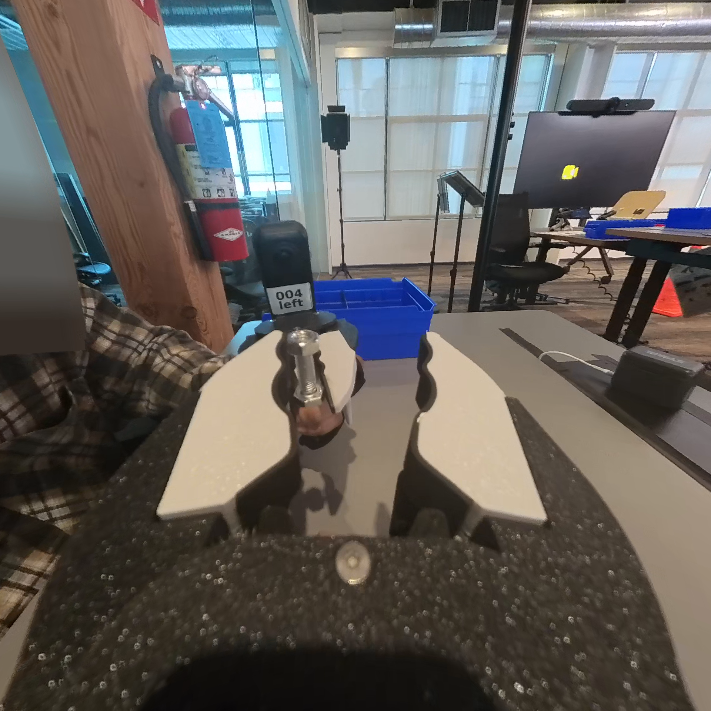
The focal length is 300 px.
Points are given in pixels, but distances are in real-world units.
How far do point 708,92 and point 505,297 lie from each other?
494.2 cm

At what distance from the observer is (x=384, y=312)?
1.582ft

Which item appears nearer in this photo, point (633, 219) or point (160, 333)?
point (160, 333)

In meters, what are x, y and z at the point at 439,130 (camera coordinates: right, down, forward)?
(1.235, -3.313, 4.393)

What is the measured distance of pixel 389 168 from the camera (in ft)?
15.015

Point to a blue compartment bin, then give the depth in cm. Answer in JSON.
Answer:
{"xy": [377, 319], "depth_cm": 48.8}

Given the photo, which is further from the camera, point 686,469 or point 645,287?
point 645,287

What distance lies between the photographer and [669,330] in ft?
8.341

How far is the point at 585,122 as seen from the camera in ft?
10.862

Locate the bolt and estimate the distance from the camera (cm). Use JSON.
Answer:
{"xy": [303, 369], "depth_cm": 16.0}

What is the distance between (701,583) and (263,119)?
5.275m

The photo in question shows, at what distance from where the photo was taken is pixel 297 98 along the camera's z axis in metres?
3.746

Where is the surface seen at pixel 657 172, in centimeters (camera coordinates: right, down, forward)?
(480.7, -290.9, 474.8)

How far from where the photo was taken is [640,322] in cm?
202.2

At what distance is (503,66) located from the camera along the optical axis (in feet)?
13.540

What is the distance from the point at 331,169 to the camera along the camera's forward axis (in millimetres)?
4350

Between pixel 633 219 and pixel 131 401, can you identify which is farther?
pixel 633 219

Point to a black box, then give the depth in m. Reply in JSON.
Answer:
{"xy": [654, 377], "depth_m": 0.396}

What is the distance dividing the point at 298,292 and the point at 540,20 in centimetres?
516.0

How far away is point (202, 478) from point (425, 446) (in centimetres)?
5.2
